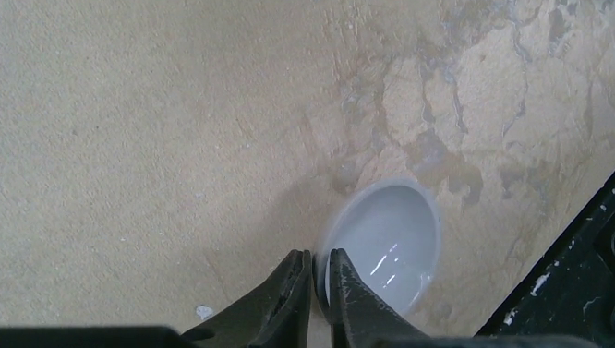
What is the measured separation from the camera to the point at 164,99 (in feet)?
0.523

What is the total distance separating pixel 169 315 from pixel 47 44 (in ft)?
0.350

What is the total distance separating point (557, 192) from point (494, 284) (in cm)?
6.9

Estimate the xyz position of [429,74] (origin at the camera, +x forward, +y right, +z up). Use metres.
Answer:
(0.198, 0.062, 0.050)

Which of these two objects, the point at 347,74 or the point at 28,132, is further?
the point at 347,74

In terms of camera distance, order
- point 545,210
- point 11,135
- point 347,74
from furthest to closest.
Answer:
point 545,210 > point 347,74 > point 11,135

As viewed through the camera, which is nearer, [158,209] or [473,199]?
[158,209]

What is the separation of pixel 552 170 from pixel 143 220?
0.211 meters

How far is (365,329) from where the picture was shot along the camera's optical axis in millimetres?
74

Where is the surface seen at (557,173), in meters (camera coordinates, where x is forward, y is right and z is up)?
(0.217, 0.144, 0.001)

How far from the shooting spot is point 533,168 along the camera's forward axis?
21.1 cm

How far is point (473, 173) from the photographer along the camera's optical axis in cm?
19.9

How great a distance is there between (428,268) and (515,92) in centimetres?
11.3

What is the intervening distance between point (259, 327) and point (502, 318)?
166 mm

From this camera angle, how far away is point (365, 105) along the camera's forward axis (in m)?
0.185

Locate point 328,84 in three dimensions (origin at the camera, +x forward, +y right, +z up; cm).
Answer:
(18.0, 1.0, 4.0)

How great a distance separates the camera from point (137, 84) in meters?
0.157

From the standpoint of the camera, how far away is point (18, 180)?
5.61 inches

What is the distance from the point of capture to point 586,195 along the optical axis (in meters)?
0.222

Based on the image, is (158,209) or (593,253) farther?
(593,253)

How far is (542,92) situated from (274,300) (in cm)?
20.6

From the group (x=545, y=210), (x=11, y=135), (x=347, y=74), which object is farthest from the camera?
(x=545, y=210)

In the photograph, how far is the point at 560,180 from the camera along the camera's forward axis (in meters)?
0.216
